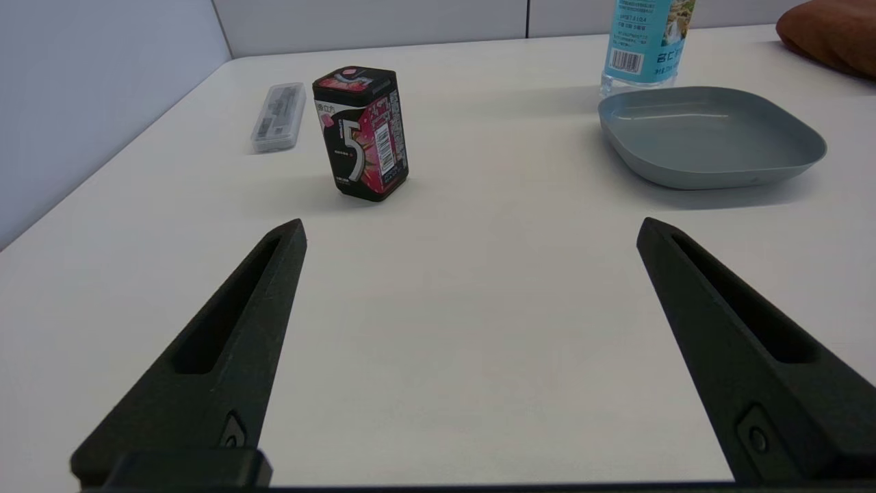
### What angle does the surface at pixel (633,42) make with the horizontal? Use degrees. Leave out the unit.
90

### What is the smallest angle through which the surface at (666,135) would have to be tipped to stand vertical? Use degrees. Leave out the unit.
88

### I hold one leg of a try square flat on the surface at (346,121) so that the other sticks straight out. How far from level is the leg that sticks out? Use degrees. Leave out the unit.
1

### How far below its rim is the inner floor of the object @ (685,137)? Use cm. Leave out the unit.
2.0

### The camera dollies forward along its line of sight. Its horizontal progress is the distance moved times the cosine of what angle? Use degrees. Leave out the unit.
40

